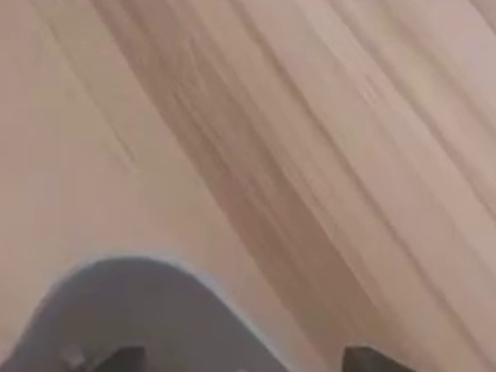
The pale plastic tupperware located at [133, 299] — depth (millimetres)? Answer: 144 millimetres.
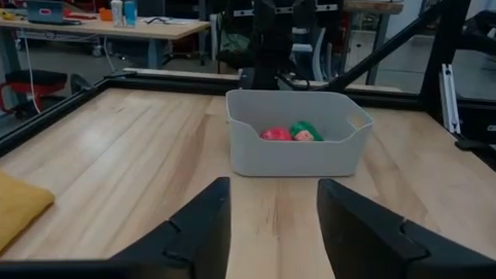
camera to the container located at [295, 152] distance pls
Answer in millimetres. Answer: 444 millimetres.
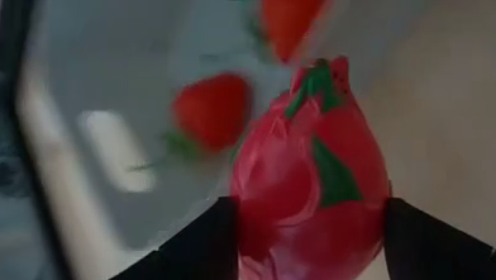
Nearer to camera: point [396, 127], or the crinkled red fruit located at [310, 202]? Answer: The crinkled red fruit located at [310, 202].
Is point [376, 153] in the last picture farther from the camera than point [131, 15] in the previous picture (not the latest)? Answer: No.
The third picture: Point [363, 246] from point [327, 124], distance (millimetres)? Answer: 30 millimetres.
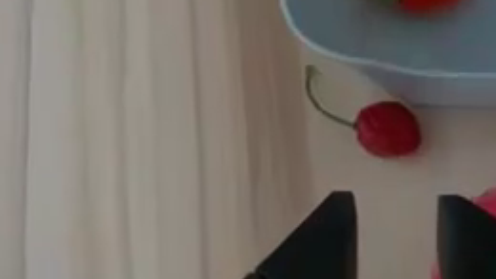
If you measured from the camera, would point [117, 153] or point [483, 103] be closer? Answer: Point [483, 103].
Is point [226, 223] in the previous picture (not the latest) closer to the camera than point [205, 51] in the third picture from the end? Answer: Yes.
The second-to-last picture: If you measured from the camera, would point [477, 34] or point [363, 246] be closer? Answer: Point [363, 246].
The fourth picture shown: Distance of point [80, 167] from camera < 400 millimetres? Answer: Yes.
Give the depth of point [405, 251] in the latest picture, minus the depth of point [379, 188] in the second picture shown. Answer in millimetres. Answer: -219 millimetres.
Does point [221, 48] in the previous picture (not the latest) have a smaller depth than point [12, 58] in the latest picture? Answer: Yes.
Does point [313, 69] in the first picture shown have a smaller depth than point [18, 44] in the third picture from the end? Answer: Yes.
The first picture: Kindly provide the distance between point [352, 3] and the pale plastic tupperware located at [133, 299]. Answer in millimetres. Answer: 184 millimetres.
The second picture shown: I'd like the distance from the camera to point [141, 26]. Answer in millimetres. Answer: 2223 millimetres.
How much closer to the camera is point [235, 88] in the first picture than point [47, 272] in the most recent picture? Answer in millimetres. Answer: 45 millimetres.
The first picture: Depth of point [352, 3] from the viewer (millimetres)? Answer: 286 millimetres.
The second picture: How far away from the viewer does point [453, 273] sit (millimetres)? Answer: 49 millimetres.
